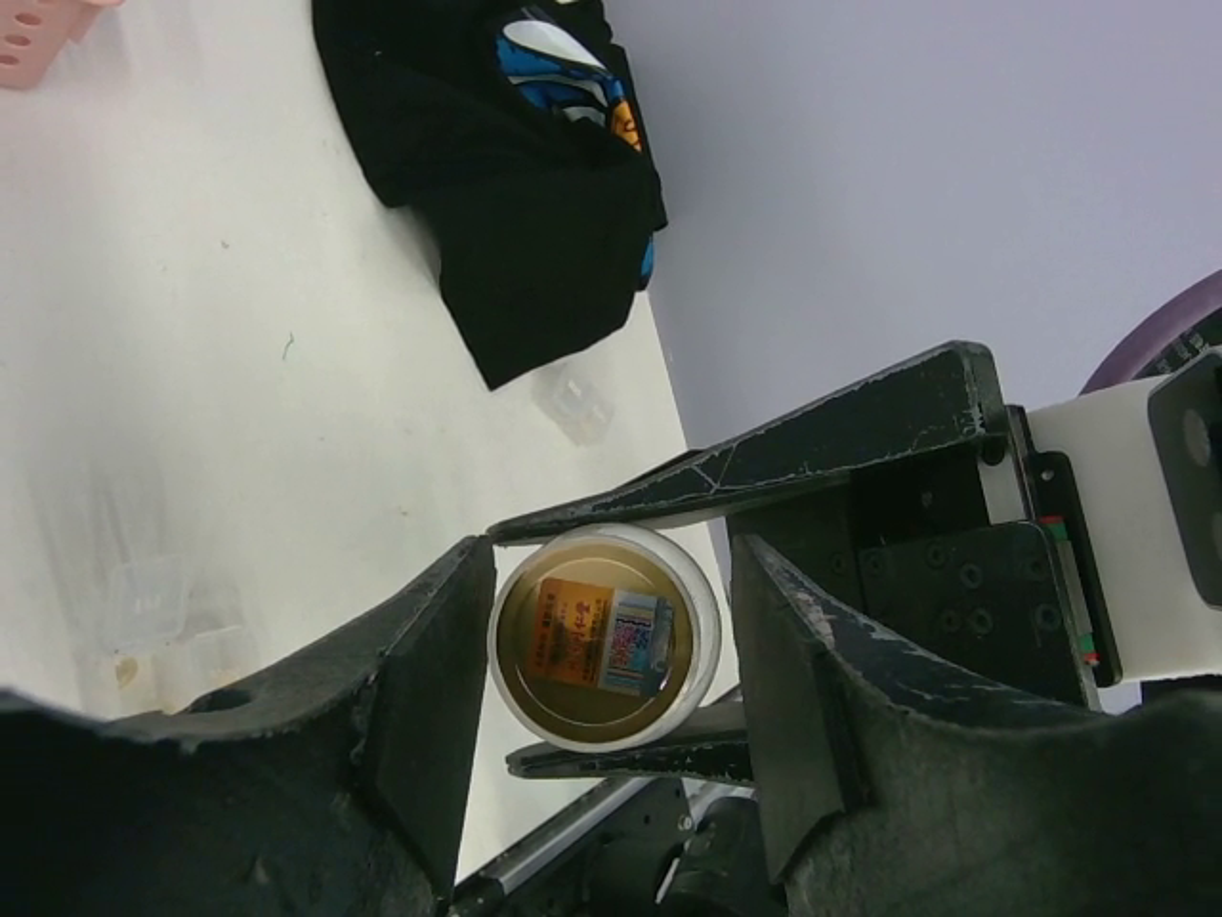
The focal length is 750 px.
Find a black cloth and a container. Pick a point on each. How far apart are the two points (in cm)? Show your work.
Black cloth: pixel (541, 209), depth ≈ 48.9 cm
Container: pixel (604, 629), depth ≈ 13.7 cm
Difference across the image ≈ 20.1 cm
Depth difference = 48.9 - 13.7 = 35.2 cm
Straight-line distance = sqrt(difference across the image^2 + depth difference^2) = sqrt(20.1^2 + 35.2^2) = 40.5 cm
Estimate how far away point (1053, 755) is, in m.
0.043
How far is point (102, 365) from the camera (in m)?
0.328
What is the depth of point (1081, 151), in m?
0.537
